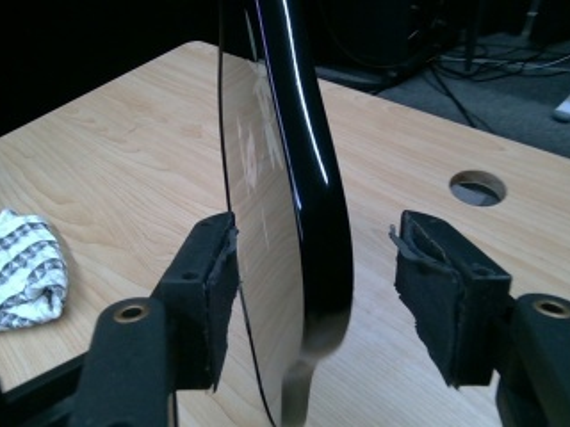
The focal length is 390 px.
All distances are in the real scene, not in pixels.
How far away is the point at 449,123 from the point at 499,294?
15.94 inches

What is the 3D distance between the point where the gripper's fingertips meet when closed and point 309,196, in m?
0.039

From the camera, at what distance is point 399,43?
5.010ft

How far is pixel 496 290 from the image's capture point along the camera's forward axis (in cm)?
6.9

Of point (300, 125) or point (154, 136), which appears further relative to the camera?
point (154, 136)

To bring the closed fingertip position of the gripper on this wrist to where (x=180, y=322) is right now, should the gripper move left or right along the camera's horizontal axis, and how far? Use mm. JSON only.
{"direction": "left", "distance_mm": 28}

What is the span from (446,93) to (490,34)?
0.594 metres

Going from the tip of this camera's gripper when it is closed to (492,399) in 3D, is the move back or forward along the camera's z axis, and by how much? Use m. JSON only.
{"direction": "forward", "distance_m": 0.124}

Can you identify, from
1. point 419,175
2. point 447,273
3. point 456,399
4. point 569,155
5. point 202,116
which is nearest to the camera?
point 447,273

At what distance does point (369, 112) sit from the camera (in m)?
0.463

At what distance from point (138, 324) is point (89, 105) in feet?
1.945

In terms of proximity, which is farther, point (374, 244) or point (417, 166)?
point (417, 166)

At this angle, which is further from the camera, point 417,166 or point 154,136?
point 154,136

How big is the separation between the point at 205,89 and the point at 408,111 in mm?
283

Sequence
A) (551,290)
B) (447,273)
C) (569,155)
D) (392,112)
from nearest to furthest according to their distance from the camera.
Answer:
1. (447,273)
2. (551,290)
3. (392,112)
4. (569,155)

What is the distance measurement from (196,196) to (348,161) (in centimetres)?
16.2

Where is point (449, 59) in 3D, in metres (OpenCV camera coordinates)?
(0.757, -0.709, 1.768)

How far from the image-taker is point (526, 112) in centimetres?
144.7

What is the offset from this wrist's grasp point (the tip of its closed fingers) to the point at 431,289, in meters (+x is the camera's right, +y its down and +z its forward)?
(0.022, 0.009, -0.032)

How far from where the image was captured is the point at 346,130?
1.460 ft

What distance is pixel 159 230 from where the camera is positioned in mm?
374

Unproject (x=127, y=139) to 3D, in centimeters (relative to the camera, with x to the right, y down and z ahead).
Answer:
(-20.0, -9.4, 49.0)

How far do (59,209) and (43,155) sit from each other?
0.120m

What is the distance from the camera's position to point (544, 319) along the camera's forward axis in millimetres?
62

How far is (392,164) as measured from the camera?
0.396 m

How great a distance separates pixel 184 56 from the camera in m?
0.641

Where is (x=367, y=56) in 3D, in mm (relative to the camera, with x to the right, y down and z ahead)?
(338, -644, 1574)
